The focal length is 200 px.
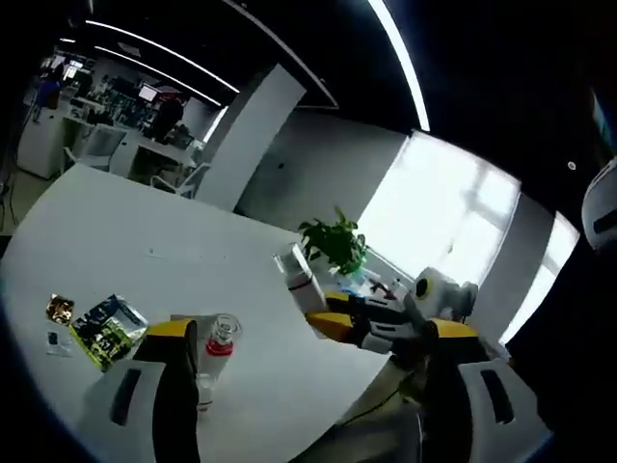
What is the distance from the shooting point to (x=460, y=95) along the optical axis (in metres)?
1.386

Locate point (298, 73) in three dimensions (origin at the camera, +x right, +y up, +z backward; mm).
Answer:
(-228, 2563, -2595)

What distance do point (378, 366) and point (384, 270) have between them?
1.922 metres

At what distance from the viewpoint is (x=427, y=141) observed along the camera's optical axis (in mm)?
2309

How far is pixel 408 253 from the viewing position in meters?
2.261

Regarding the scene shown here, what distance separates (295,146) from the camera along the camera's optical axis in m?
3.526

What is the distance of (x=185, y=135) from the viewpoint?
115.48 inches

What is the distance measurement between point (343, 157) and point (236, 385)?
307.4 cm

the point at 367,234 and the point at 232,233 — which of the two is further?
the point at 367,234

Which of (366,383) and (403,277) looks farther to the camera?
(403,277)

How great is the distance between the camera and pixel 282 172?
3.556 metres

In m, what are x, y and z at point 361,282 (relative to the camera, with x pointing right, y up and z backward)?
(0.340, -0.355, -1.371)

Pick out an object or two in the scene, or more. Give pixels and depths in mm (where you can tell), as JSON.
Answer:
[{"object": "potted plant", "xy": [333, 246], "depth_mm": 1048}, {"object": "small clear bottle", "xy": [203, 388]}, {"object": "white tube", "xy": [301, 282], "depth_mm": 203}, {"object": "dark green packet", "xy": [106, 328]}, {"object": "red-collared bottle", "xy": [221, 340], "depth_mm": 219}]

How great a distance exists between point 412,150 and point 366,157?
0.674m

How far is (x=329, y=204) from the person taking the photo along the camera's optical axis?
292.6cm

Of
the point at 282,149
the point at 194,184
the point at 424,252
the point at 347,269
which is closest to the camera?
the point at 347,269

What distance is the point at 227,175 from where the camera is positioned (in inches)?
111.00

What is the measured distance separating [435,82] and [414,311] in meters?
2.475
